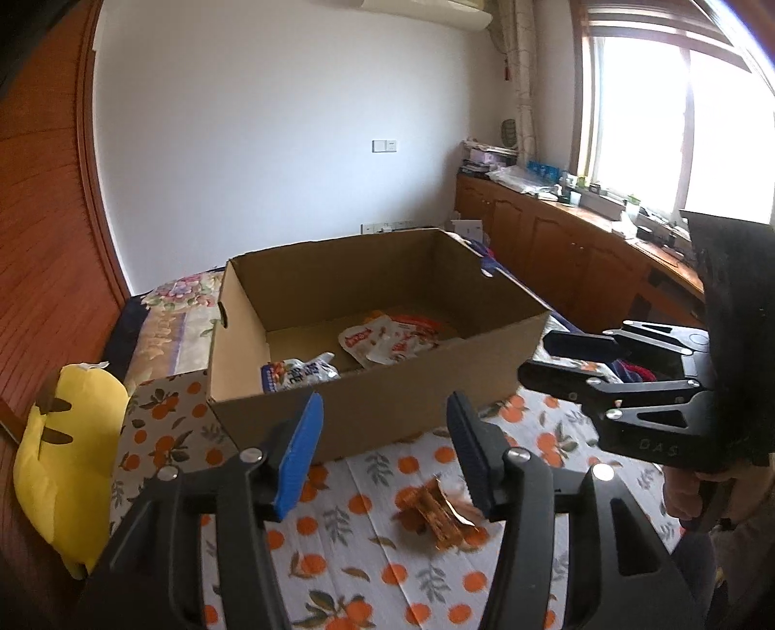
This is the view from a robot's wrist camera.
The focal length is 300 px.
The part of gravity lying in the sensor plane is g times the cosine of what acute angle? Approx. 36°
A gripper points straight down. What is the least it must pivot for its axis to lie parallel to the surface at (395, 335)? Approx. 74°
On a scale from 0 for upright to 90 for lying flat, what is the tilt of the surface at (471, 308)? Approx. 4°
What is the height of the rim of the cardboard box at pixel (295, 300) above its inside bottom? Approx. 0.119 m
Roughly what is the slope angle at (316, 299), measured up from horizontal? Approx. 88°
